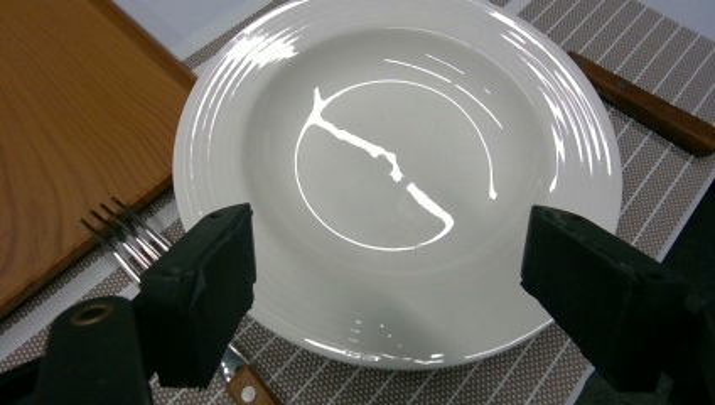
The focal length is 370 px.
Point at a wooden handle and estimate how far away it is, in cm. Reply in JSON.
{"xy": [677, 125], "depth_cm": 20.9}
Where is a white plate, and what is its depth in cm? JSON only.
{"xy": [395, 118], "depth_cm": 21.2}
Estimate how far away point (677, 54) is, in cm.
24.4
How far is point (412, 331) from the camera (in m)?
0.142
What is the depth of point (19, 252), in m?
0.183
